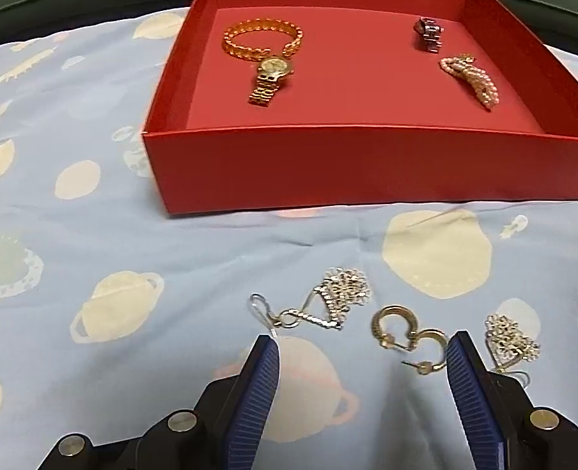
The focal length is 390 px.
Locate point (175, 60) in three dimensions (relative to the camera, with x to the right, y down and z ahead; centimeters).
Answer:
(-6.1, -8.8, 18.4)

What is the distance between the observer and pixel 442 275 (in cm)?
16.4

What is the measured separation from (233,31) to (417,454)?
29.8cm

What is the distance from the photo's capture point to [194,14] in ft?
0.722

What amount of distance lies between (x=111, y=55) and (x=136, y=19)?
62 mm

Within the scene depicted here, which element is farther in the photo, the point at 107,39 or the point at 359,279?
the point at 107,39

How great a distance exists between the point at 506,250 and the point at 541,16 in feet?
2.974

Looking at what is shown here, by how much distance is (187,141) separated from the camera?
0.145 meters

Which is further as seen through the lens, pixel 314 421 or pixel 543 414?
pixel 314 421

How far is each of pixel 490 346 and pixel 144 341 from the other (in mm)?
143

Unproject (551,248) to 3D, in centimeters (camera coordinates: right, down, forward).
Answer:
(13.5, 0.6, 17.3)

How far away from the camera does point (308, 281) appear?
0.540 ft

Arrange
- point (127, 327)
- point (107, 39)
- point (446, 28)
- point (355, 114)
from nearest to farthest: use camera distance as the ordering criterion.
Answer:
point (127, 327) → point (355, 114) → point (107, 39) → point (446, 28)

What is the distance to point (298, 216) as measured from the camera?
0.596 feet

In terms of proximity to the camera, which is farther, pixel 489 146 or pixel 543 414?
pixel 489 146

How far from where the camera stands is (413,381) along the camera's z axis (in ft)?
0.457

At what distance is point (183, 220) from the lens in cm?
18.2

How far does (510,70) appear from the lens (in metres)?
0.260

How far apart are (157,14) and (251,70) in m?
0.140

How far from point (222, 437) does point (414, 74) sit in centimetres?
26.4

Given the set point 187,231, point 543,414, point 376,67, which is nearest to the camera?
point 543,414

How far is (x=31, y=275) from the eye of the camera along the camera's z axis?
0.540ft

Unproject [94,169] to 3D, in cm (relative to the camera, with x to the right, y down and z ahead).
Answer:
(-11.1, -3.6, 20.3)
